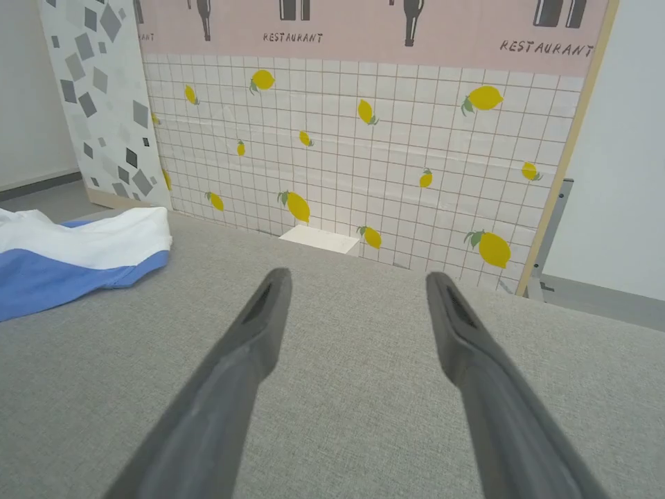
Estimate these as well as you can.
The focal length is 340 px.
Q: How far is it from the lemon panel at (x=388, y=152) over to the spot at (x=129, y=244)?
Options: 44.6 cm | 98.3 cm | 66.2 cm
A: 66.2 cm
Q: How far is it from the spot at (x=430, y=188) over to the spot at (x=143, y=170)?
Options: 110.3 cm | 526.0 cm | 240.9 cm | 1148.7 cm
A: 110.3 cm
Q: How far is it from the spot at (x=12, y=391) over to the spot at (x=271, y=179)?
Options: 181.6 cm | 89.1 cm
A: 89.1 cm
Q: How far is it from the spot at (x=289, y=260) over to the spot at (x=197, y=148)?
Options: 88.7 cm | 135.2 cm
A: 88.7 cm
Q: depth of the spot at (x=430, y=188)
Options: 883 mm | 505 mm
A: 883 mm
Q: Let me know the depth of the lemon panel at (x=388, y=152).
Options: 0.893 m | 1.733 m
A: 0.893 m
